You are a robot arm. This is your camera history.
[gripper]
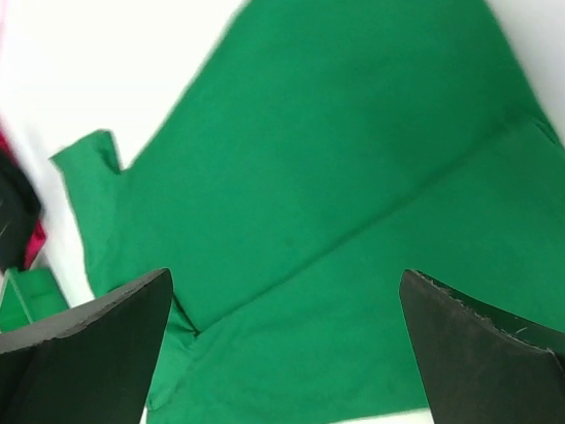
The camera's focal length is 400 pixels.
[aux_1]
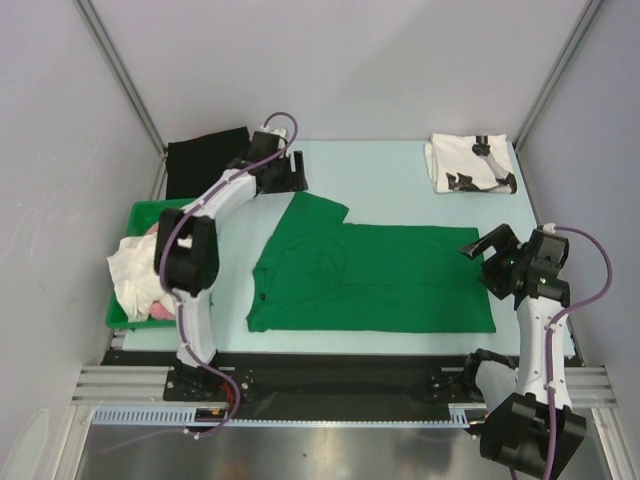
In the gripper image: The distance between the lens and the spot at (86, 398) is 9 cm.
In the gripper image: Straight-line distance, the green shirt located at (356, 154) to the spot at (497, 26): 10 cm.
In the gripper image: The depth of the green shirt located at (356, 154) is 25 cm.
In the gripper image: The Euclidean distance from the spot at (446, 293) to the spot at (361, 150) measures 16 cm.
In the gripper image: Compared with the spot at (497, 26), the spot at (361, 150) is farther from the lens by 7 cm.
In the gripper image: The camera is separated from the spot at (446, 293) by 11 cm.
